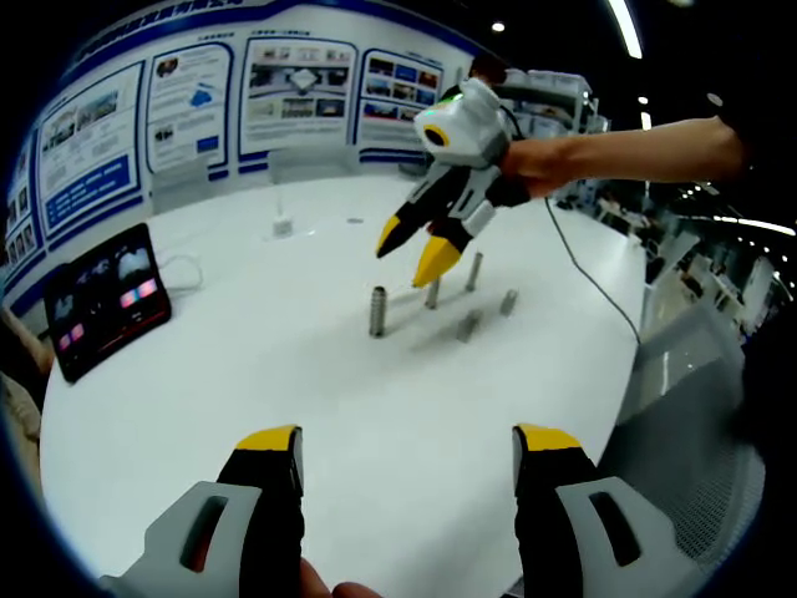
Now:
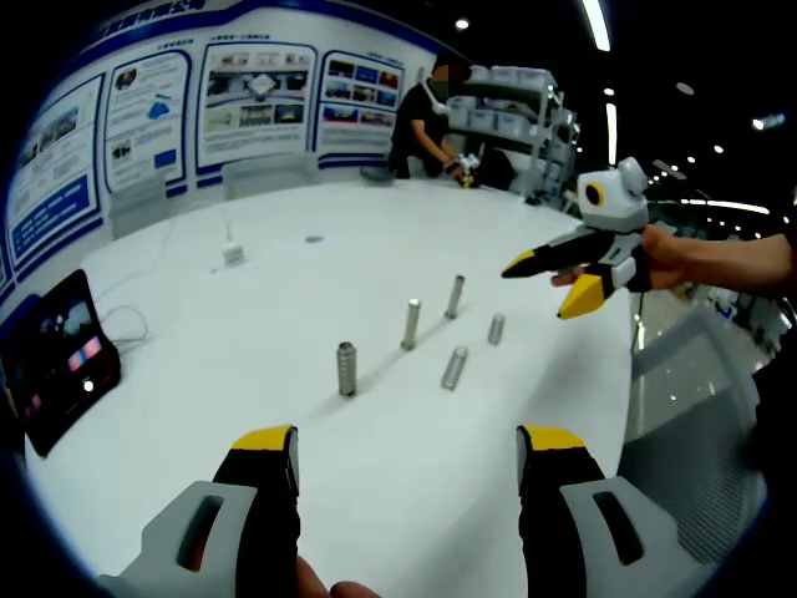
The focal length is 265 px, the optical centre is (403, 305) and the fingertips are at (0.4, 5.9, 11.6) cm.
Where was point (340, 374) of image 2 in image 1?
[372, 314]
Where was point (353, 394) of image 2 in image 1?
[380, 335]
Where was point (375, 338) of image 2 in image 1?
[403, 298]
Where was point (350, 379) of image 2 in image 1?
[380, 321]
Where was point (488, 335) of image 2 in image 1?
[501, 307]
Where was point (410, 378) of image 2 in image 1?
[430, 329]
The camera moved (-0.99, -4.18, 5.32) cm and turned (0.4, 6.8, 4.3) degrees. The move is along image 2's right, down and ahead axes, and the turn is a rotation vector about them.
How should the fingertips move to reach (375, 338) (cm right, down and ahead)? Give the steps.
In image 1: (403, 298)
Lens distortion: small
With the camera's turn undone = (403, 298) rotated by (-0.4, -6.8, -4.3) degrees = (371, 301)
Parallax in y = 301 - 338 = -37 px
Pixels from centre = 301 - 305 = -4 px
Depth = (focal length * move down - pixels from centre * move ahead) / parallax = (265 * (-4.18) - (-4) * 5.32) / (-37) = (-1107.7 - (-21.28)) / (-37) = -1086.42 / (-37) = 29.4 cm
Right of the camera = (x - centre x) * depth / focal length = (375 - 403) * 29.4 / 265 = -3.1 cm
Down from the camera = (y - centre y) * depth / focal length = (338 - 305) * 29.4 / 265 = 3.7 cm
From the fingertips = (right, down, depth) - fingertips = (-3.1, 3.7, 29.4) - (0.4, 5.9, 11.6) = (-3.5, -2.2, 17.8) cm
Between the fingers? no
